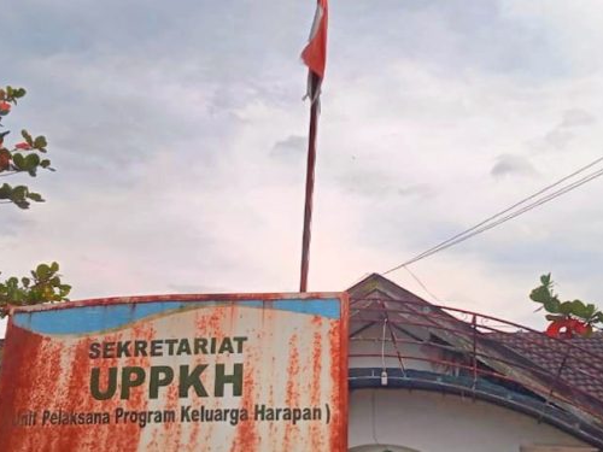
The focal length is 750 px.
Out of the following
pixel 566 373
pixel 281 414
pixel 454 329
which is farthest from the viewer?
pixel 566 373

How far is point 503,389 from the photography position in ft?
26.5

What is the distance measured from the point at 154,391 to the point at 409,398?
18.5 ft

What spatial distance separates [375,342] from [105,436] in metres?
6.49

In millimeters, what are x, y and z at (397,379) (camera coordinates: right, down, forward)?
(1026, 1639, 8067)

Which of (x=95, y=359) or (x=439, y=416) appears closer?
(x=95, y=359)

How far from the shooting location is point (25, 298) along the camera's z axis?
14.2ft

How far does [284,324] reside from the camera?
3.45 m

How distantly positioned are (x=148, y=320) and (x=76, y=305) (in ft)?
1.26

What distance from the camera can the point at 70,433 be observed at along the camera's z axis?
3.44 m

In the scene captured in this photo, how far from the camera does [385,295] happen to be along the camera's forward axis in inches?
346

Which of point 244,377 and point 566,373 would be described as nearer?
point 244,377

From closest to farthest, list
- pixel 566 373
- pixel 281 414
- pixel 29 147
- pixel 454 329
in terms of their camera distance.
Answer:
pixel 281 414
pixel 29 147
pixel 454 329
pixel 566 373

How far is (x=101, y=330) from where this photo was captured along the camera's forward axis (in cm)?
361

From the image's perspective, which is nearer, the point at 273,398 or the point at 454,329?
the point at 273,398

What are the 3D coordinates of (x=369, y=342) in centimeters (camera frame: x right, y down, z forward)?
(87, 149, 958)

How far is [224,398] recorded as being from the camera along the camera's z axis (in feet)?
11.1

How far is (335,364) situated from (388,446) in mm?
5578

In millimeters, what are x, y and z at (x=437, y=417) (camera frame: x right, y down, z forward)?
(1547, 2187, 8593)

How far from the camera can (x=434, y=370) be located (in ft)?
31.8

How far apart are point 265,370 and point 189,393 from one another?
1.20 feet

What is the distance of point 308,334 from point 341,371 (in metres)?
0.23

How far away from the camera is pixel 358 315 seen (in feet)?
28.2
